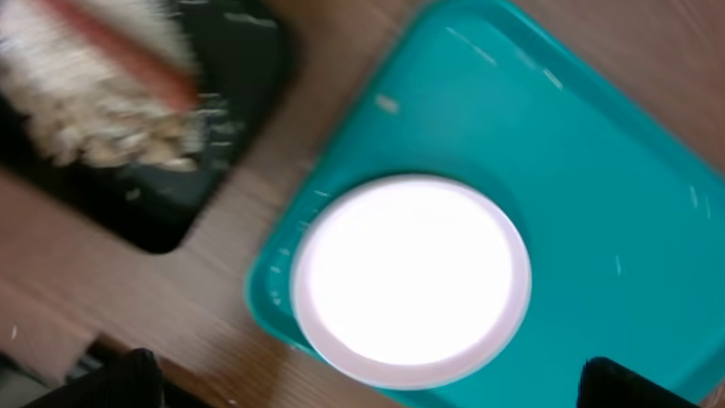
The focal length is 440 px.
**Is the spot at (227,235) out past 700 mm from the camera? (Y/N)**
N.

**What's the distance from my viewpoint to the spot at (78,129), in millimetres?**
304 mm.

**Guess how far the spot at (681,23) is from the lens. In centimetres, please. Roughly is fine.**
31 cm.

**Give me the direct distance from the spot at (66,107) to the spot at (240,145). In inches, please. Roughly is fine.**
5 in.

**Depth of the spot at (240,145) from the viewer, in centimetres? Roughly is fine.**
32 cm.

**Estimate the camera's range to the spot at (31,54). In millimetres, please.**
291 mm.

